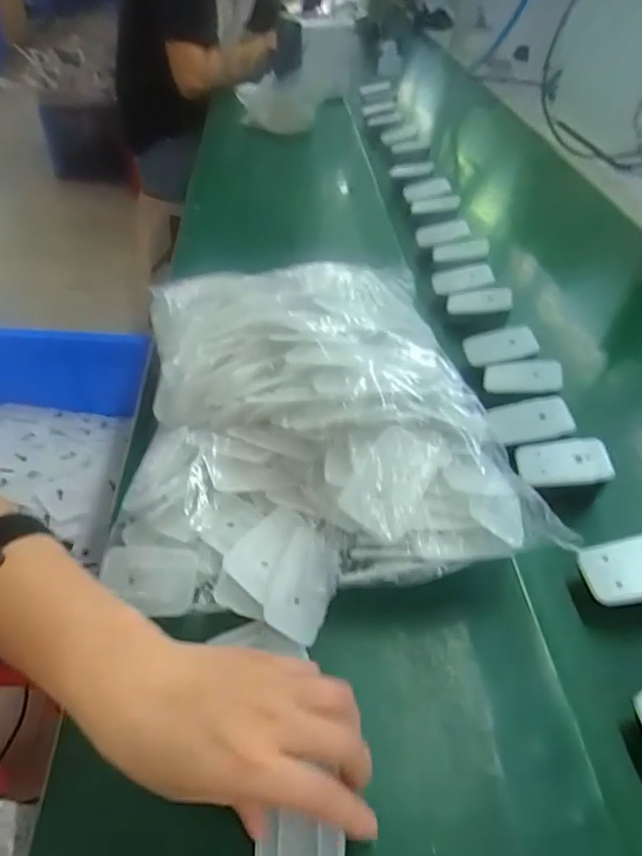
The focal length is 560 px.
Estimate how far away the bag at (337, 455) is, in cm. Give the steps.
Edges: (110, 536), (577, 536)
Real size ~ 36.7 cm
Size in pixels = 577 - 110 = 467 px
Distance = focal length * real size / size in pixels = 560 * 36.7 / 467 = 44.0 cm
